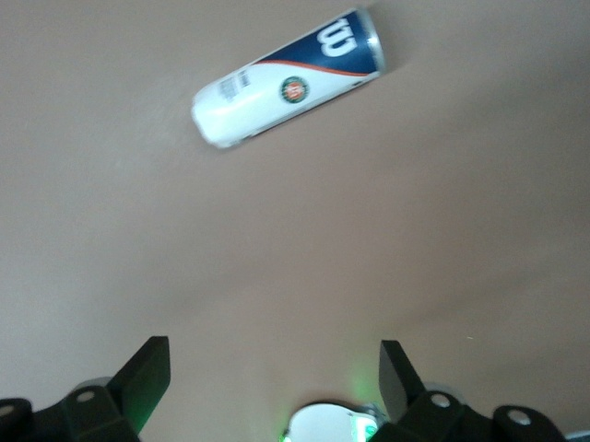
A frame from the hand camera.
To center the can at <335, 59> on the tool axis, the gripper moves 2 in to the right and 8 in up.
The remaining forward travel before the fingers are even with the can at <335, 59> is 8 in.
